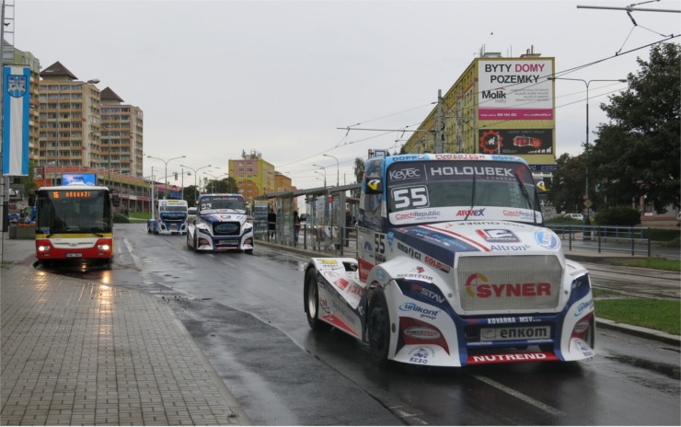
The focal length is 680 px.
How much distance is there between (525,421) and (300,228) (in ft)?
93.0

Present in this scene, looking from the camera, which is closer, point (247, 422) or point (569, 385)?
point (247, 422)

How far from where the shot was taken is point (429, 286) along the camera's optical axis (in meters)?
6.78

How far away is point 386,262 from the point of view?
7668mm

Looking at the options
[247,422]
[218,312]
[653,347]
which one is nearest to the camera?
[247,422]

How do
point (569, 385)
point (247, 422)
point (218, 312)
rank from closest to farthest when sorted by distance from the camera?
point (247, 422), point (569, 385), point (218, 312)

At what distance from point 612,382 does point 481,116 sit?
59665 mm

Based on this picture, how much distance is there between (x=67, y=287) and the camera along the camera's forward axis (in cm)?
1503

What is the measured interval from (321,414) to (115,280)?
13.4m

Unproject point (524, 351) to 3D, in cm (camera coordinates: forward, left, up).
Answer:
(698, -188, -141)

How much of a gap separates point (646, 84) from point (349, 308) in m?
34.4

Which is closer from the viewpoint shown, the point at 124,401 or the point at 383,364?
the point at 124,401

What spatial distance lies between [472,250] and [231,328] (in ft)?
16.0

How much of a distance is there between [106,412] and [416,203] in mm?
4114

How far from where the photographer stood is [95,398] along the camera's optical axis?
5770mm

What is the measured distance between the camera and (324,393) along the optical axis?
21.2 ft

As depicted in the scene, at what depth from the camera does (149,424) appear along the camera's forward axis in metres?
5.05

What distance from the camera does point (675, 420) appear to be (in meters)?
5.51

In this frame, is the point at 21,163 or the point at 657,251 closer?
the point at 21,163

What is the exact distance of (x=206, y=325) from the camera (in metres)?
10.6

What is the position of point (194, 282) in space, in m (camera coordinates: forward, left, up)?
(17.20, 3.67, -1.75)

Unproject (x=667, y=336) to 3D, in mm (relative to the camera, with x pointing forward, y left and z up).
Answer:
(9180, -4394, -1650)

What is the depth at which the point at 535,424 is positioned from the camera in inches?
213
